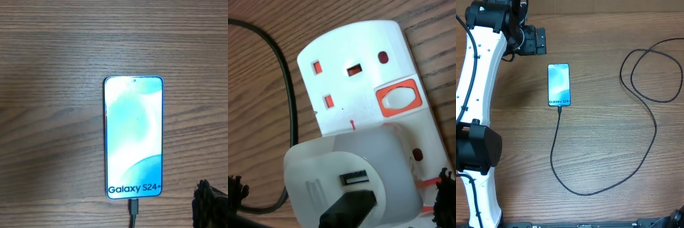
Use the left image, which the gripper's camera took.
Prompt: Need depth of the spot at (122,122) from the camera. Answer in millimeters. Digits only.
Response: 290

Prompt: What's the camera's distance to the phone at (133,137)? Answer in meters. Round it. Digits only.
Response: 0.29

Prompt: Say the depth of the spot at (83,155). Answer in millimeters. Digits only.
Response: 290

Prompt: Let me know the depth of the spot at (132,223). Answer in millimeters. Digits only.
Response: 308

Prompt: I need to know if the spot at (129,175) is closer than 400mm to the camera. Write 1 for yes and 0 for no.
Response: 1

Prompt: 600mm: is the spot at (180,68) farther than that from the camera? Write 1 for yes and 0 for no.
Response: 0

